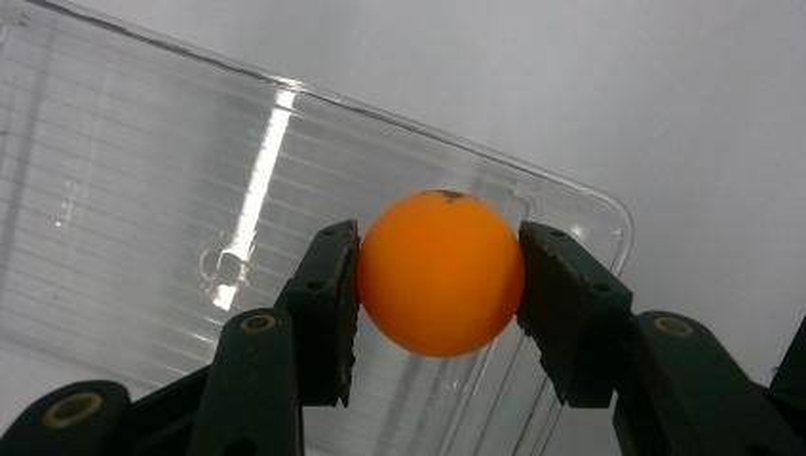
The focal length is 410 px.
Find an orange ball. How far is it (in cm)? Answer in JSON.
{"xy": [440, 261], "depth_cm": 7.7}
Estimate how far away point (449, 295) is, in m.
0.076
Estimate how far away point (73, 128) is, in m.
0.190
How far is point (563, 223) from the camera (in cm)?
18.6
